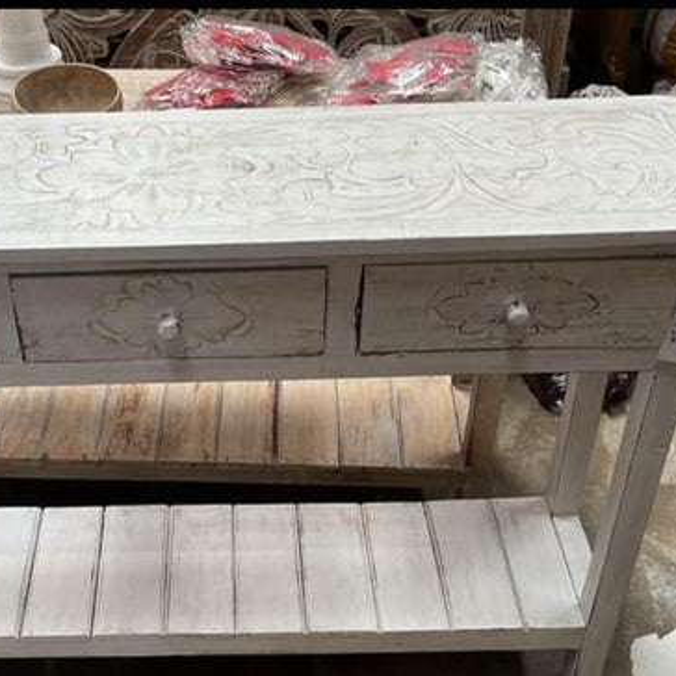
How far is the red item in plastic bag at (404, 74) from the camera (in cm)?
188.4
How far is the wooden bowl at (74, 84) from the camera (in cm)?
183.0
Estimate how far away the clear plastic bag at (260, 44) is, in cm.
197.6
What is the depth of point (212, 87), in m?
1.91
